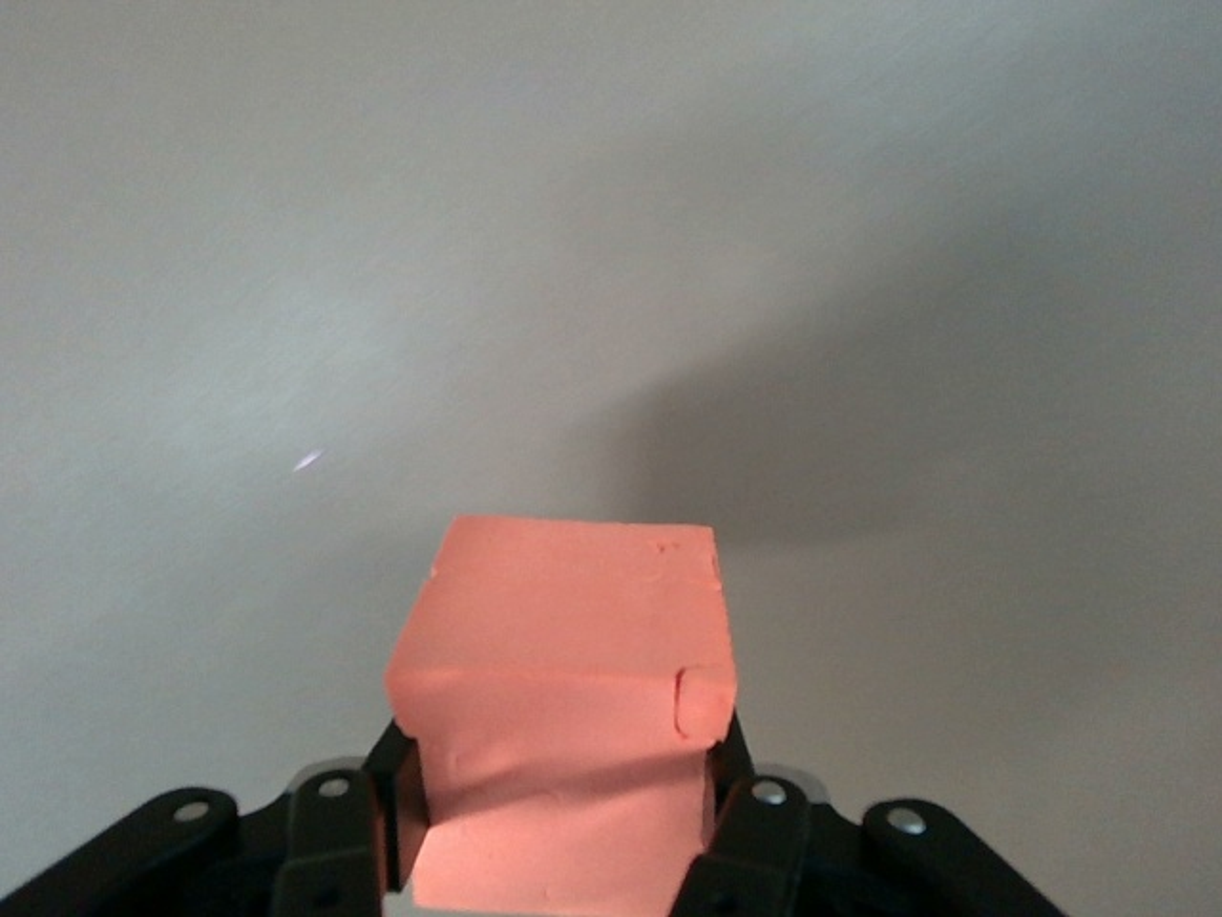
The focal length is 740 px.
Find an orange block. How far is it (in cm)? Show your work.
Pixel: (562, 682)
Endpoints: (394, 709), (726, 725)
Apparent size = sqrt((726 - 394)^2 + (725 - 709)^2) = 332 px
Real size ≈ 5.8 cm
Depth = focal length * real size / apparent size = 740 * 5.8 / 332 = 12.9 cm
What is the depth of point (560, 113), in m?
0.236
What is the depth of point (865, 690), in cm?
29.6
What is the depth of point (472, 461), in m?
0.267
